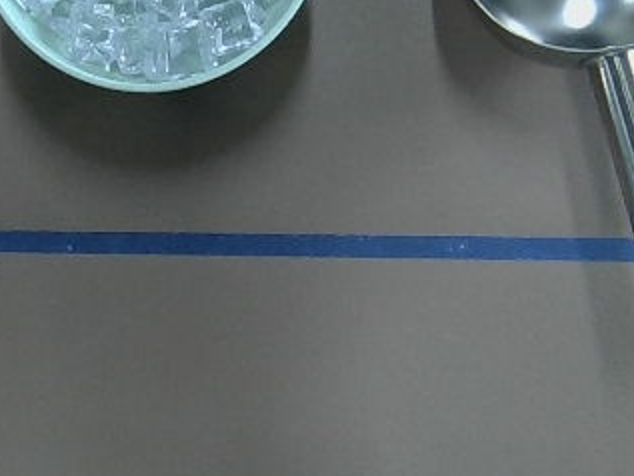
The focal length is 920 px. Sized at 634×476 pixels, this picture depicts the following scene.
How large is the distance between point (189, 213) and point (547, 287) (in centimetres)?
15.6

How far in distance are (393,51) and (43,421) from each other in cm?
22.1

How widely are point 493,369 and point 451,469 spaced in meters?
0.05

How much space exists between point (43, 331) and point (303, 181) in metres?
0.13

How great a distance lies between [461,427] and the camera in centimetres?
40.3

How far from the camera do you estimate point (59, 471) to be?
0.40 m

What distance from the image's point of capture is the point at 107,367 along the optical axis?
1.306 ft

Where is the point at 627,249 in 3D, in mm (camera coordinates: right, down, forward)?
(130, 4, 405)

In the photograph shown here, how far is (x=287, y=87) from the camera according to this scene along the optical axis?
401mm

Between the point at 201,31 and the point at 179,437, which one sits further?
the point at 179,437

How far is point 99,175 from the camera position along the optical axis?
0.40 m

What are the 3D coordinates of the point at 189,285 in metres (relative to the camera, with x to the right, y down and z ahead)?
(-0.056, 0.020, 0.399)

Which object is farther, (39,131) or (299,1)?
(39,131)

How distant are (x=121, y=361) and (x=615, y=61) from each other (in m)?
0.23

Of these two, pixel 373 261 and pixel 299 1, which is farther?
pixel 373 261

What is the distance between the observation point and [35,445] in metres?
0.40

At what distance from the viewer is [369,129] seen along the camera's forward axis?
0.40m

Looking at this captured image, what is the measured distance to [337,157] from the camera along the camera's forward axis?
40.1 cm

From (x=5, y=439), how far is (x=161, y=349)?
0.08 m

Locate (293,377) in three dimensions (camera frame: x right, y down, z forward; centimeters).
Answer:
(-1.1, 6.0, 40.1)

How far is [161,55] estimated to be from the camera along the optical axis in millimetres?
360
